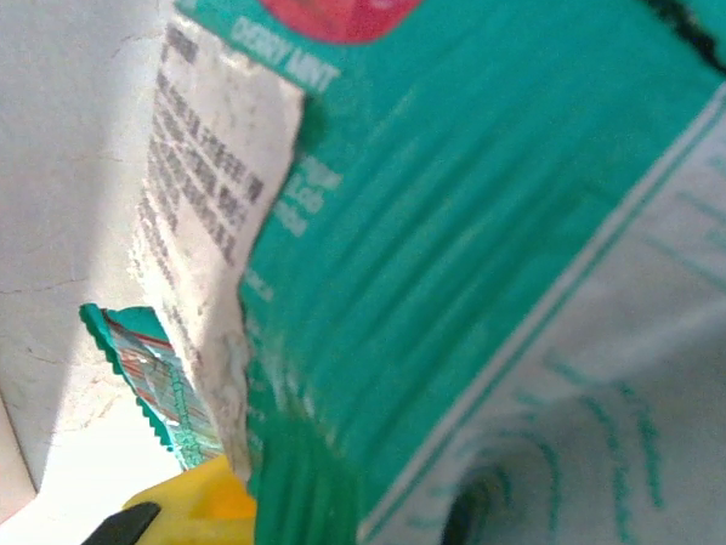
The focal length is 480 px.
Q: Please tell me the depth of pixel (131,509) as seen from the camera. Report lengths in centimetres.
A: About 6.2 cm.
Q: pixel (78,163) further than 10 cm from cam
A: Yes.
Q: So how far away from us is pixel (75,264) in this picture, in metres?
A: About 0.134 m.
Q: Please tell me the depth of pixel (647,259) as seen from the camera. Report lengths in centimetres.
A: About 4.3 cm.
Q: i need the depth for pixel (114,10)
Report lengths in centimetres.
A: About 10.8 cm.
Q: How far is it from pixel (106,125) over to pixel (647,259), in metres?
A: About 0.122 m.
